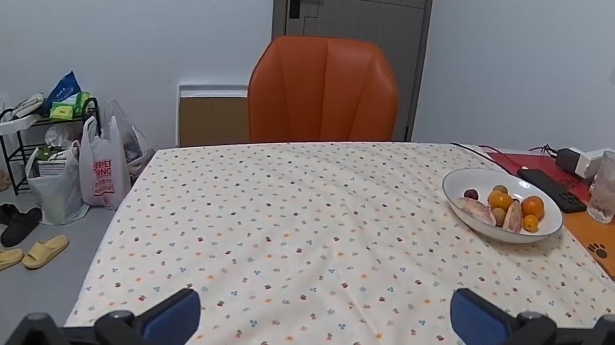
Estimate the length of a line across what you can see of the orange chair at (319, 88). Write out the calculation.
Physical span: about 47.2 cm
Opposite edges: (247, 89), (397, 87)
Span in the image = sqrt((397 - 247)^2 + (89 - 87)^2) = 150 px
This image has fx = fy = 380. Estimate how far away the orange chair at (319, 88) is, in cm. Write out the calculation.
Distance = focal length * physical span / span in the image = 380 * 47.2 / 150 = 119.6 cm
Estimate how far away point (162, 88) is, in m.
1.912
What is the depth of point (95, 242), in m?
1.548
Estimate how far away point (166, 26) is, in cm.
174.8
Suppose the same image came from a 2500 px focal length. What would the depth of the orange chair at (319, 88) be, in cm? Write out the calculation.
Distance = focal length * physical span / span in the image = 2500 * 47.2 / 150 = 786.7 cm
